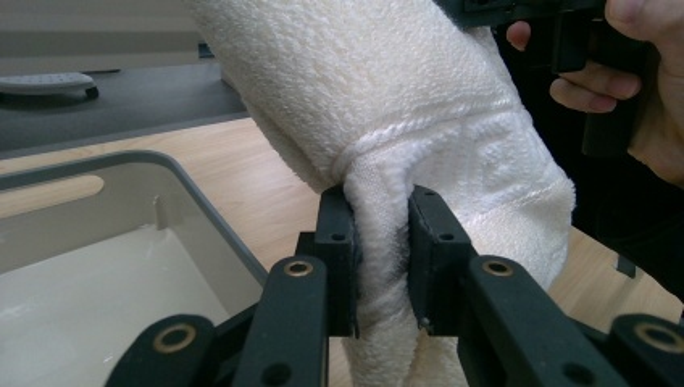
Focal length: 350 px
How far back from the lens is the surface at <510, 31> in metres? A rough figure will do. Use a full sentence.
The surface at <510, 31> lies at roughly 0.21 m from the camera.
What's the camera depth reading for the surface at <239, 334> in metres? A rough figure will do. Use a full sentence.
In camera coordinates, the surface at <239, 334> has a depth of 0.07 m.
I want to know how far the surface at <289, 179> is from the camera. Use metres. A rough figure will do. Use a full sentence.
The surface at <289, 179> lies at roughly 0.47 m from the camera.
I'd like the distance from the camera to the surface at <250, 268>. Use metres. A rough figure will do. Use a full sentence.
Judging by eye, the surface at <250, 268> is 0.24 m from the camera.
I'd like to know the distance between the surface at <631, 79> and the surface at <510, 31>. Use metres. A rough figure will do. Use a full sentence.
The surface at <510, 31> lies at a distance from the surface at <631, 79> of about 0.07 m.
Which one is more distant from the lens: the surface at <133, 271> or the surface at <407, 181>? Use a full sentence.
Between the surface at <133, 271> and the surface at <407, 181>, the greater distance from the camera belongs to the surface at <133, 271>.
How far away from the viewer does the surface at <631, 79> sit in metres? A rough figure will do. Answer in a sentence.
The camera's distance to the surface at <631, 79> comes out to 0.20 m.
